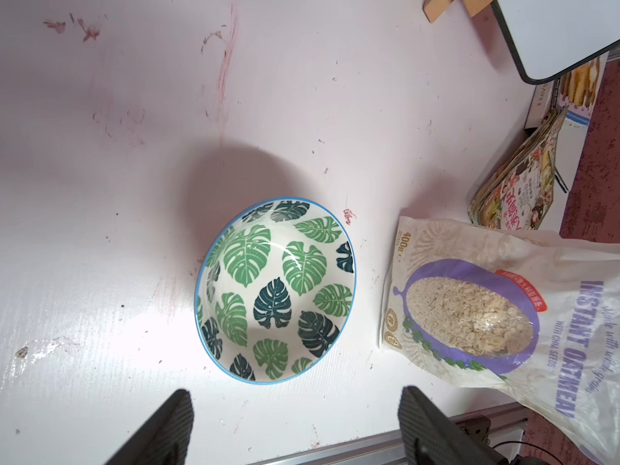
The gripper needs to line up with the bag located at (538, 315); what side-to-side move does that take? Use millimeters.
That's 182 mm to the right.
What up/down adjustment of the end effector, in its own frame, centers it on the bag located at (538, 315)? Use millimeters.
The up/down offset of the bag located at (538, 315) from the tool axis, in the gripper's frame, is 53 mm down.
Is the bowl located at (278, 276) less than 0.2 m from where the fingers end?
Yes
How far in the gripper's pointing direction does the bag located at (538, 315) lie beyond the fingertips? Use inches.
Looks like 4.0 in.
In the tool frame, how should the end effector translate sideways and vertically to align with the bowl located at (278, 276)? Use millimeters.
Shift 15 mm to the left and 42 mm down.
